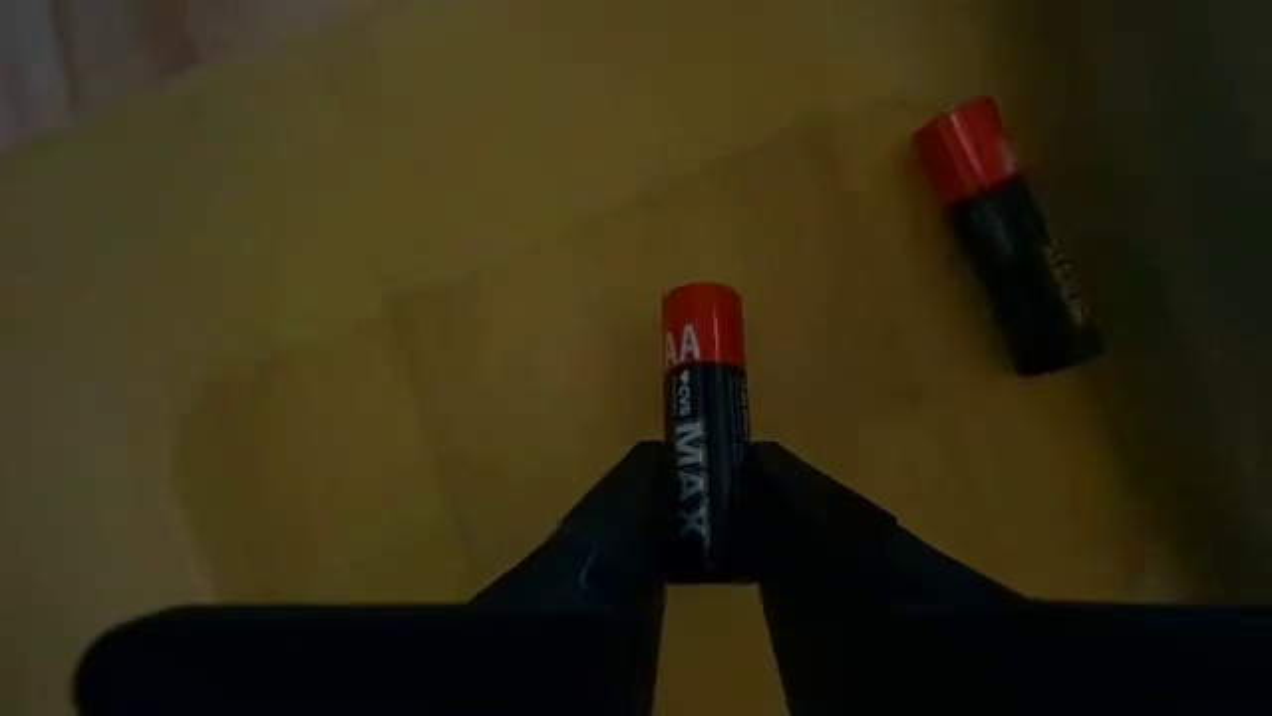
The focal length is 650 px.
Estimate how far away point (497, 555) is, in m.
0.12
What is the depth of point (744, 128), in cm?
12.3
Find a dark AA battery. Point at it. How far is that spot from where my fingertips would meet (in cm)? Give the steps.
Where the fingertips would meet: pixel (703, 471), depth: about 10.9 cm
Dark AA battery: pixel (704, 364), depth: about 10.0 cm
Ahead = object depth - fingertip depth = 10.0 - 10.9 = -0.9 cm
Right of the fingertips: about -0.1 cm
Down from the fingertips: about -1.8 cm
Total distance = sqrt(ahead^2 + right^2 + down^2) = sqrt((-0.9)^2 + (-0.1)^2 + (-1.8)^2) = 2.0 cm
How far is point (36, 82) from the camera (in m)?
0.13
